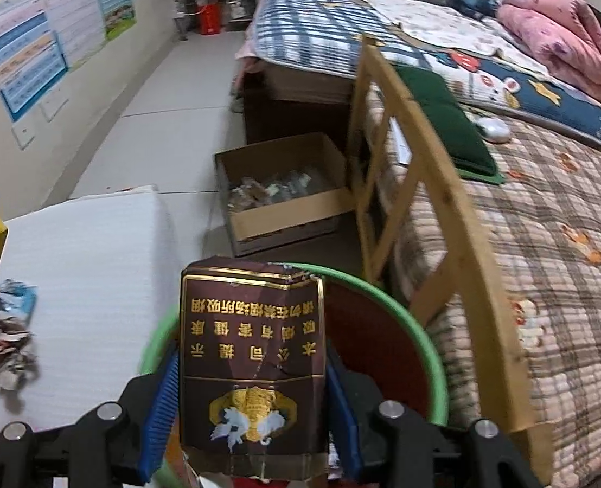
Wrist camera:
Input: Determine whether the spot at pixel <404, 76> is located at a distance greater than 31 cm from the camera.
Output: Yes.
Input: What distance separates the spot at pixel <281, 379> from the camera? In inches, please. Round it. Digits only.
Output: 4
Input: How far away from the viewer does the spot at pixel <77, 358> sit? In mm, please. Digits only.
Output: 259
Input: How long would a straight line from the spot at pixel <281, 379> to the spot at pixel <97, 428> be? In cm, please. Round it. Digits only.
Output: 6
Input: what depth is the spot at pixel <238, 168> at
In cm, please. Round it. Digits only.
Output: 81
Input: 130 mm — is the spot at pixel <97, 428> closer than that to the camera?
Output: Yes.
